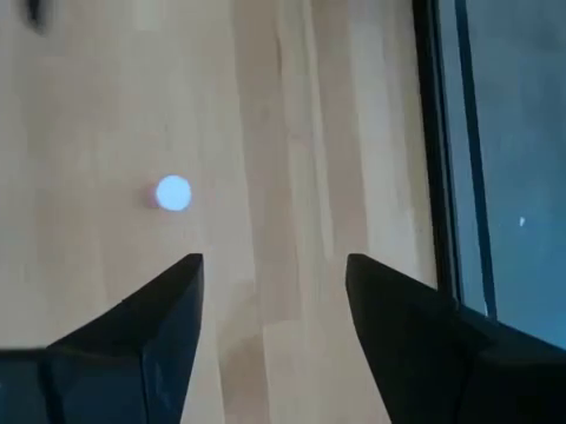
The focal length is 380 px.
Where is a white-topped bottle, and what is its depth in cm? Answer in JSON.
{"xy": [172, 194], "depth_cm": 28.3}
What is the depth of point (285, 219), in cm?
38.9
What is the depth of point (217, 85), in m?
0.365
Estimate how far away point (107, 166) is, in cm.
32.6
